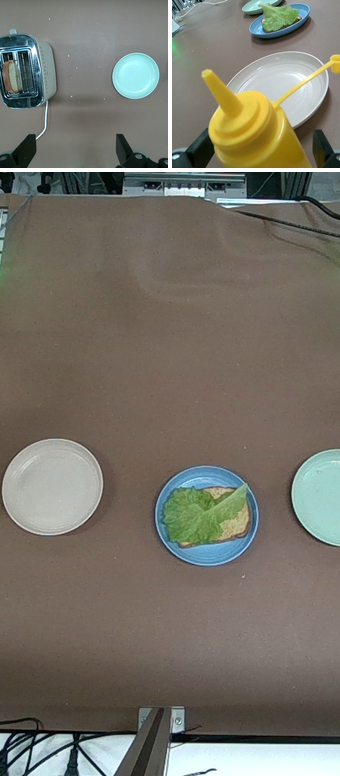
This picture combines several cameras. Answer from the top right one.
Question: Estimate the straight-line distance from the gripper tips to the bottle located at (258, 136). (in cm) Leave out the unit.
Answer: 8.3

